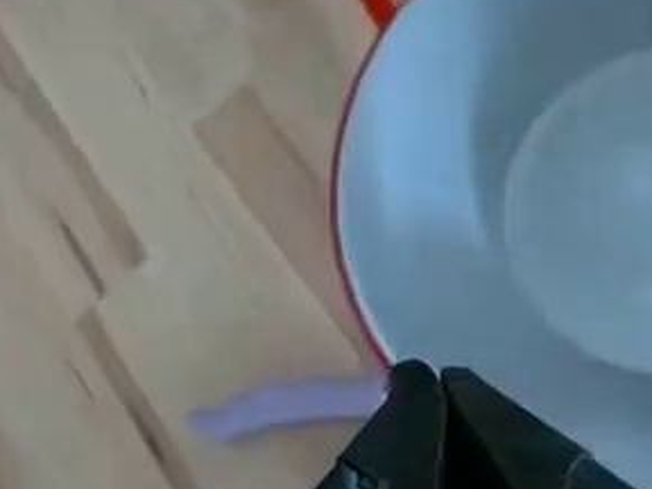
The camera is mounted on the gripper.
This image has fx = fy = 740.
Order pixel [415, 401] and pixel [69, 467] by distance to the camera: which is closest?
Answer:
pixel [415, 401]
I'd like the distance from the camera to pixel [254, 112]. Answer in centimetres.
Answer:
30.8
What's the length of the vector from pixel [304, 118] to pixel [132, 413] in centimetres?
Answer:
13.5
Depth of pixel [250, 358] from the viewer in centimetres?
Answer:
28.1
How far does the camera sit from pixel [309, 198] in centimetres?
Answer:
29.0
Next, the distance between pixel [309, 198] and pixel [250, 358]. Answer in centimetres.
Answer:
6.6
Can you tell how far pixel [132, 413] is from the camera in centimetres?
Answer:
29.0
How far back from the lens is pixel [304, 118] in centimetres?
Answer:
30.0
